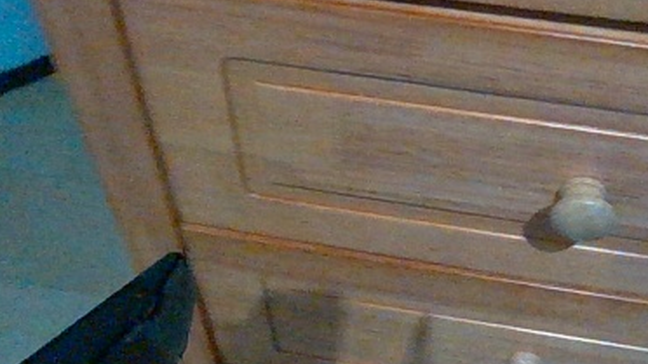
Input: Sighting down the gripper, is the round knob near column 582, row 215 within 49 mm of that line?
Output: No
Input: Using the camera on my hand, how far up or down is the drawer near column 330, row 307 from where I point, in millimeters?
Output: down 194
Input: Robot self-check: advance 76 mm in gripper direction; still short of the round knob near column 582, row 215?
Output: Yes
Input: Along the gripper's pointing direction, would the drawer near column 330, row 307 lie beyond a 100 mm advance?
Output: Yes
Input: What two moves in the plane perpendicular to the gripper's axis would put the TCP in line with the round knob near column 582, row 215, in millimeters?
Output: right 58 and down 86
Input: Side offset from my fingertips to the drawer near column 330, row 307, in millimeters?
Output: left 49
